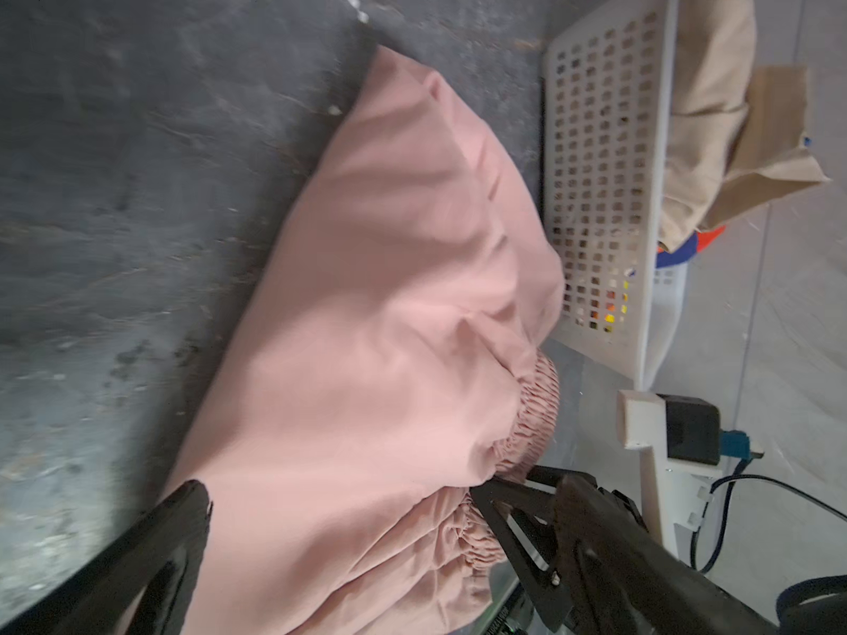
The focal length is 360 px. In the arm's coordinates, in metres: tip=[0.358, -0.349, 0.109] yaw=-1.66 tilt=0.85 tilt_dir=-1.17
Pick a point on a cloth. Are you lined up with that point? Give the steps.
Cloth: at (382, 391)
Where the gripper would land if it went straight down: (229, 408)
Gap right in the image ≈ 0.044 m
Gap up in the image ≈ 0.009 m
Image right, in the arm's axes = (cos(yaw), sin(yaw)) = (cos(-1.66), sin(-1.66)) = (-0.089, -0.996)
Image up, in the arm's axes = (-sin(yaw), cos(yaw)) = (0.996, -0.089)
Move = gap right * image right + gap up * image up = 0.044 * (-0.089, -0.996) + 0.009 * (0.996, -0.089) = (0.005, -0.045) m
New position = tip + move = (0.358, -0.349) + (0.005, -0.045) = (0.363, -0.394) m
Distance to move = sqrt(0.005^2 + (-0.045)^2) = 0.045 m
Lined up (within 0.02 m)? 0.045 >= 0.02, so no
